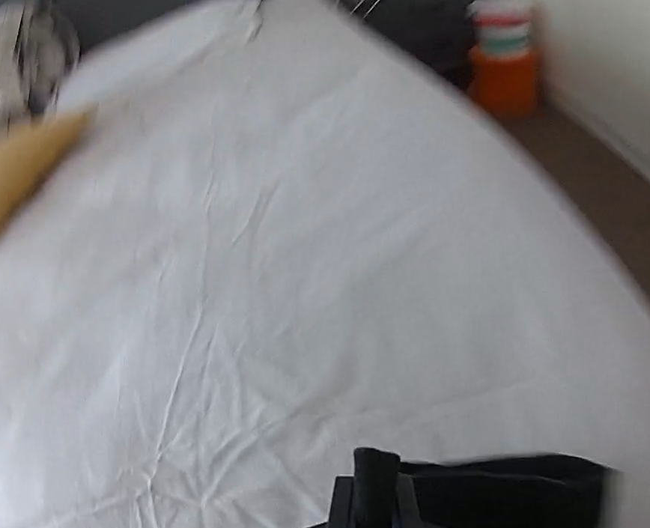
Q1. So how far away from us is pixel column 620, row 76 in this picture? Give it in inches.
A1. 43.3 inches

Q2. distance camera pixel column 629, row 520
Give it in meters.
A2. 0.147 meters

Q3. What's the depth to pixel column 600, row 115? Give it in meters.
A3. 1.276 meters

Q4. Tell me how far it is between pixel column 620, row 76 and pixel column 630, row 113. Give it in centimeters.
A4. 12.1 centimeters

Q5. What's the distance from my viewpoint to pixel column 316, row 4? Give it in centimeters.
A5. 125.3 centimeters

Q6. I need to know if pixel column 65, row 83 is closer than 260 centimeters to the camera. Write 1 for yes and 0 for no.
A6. 1

